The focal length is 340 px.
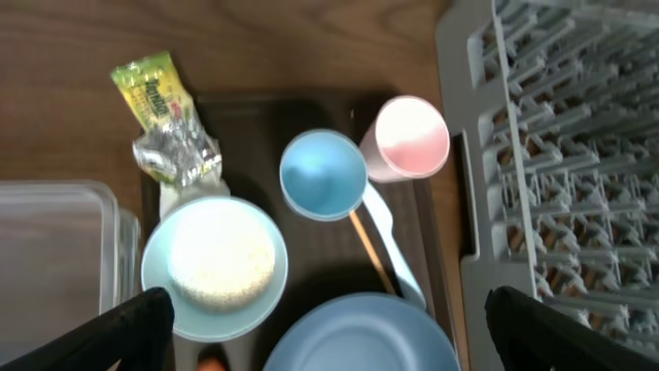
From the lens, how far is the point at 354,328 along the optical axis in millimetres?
344

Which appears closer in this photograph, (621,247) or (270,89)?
(270,89)

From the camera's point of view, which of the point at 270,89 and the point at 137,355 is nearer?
the point at 137,355

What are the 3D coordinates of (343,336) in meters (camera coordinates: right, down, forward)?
(0.012, 0.153, 0.340)

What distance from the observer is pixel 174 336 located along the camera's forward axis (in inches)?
12.12

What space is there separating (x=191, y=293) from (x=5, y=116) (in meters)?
0.238

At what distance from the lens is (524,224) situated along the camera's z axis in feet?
1.001

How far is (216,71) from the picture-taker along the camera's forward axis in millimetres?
361

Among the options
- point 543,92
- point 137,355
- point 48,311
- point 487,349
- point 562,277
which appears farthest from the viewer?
point 543,92

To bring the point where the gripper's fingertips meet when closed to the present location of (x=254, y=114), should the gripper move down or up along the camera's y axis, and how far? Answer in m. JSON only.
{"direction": "up", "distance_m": 0.110}

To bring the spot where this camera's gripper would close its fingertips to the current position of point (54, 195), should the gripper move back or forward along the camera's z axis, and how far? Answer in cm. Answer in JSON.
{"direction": "forward", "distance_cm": 13.9}

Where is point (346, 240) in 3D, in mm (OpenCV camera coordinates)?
(16, 59, 360)

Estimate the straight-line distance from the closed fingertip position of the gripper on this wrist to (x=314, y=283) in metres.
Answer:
0.259

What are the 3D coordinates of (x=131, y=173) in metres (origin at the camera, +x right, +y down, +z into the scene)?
(-0.196, -0.012, 0.325)

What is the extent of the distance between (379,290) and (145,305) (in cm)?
30.5

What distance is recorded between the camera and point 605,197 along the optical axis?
0.449m

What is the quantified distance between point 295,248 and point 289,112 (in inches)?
5.83

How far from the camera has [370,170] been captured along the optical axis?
1.163 ft

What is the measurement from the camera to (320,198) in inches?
13.43

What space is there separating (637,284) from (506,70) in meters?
0.343

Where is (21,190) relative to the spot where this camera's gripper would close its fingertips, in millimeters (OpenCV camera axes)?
(-208, -31, 127)

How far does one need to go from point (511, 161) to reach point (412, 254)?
0.462 ft

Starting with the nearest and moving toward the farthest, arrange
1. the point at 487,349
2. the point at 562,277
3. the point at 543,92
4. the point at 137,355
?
the point at 137,355, the point at 487,349, the point at 562,277, the point at 543,92

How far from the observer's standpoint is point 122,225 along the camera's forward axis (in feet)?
0.871

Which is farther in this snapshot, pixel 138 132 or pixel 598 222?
pixel 598 222

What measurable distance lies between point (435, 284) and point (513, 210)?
0.385 ft

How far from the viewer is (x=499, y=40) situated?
0.333 metres
